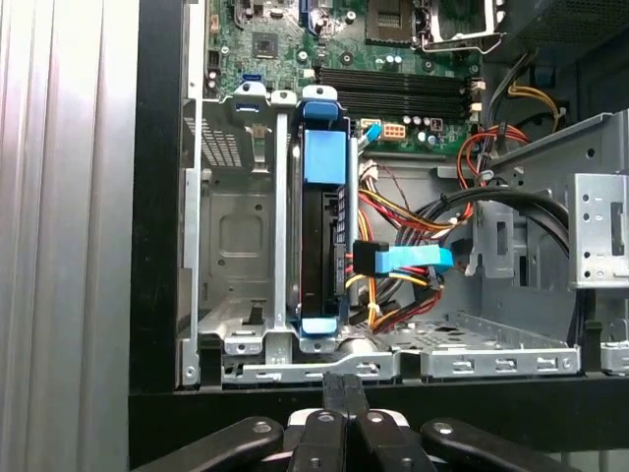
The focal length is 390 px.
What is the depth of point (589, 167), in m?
0.233
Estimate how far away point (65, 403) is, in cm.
31.8
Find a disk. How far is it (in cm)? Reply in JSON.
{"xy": [321, 259], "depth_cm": 19.2}
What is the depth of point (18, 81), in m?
0.324
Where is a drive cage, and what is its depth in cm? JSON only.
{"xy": [236, 237], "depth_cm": 33.5}
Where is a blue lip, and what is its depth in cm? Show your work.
Location: (319, 325)
Edge pixels: (300, 327), (337, 326)
Span in the image = √((337 - 300)² + (327 - 326)²) = 37 px
Actual span ≈ 1.7 cm
Depth = focal length · actual span / span in the image = 390 · 1.7 / 37 = 17.9 cm
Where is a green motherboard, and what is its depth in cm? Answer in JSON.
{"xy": [295, 50], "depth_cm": 33.4}
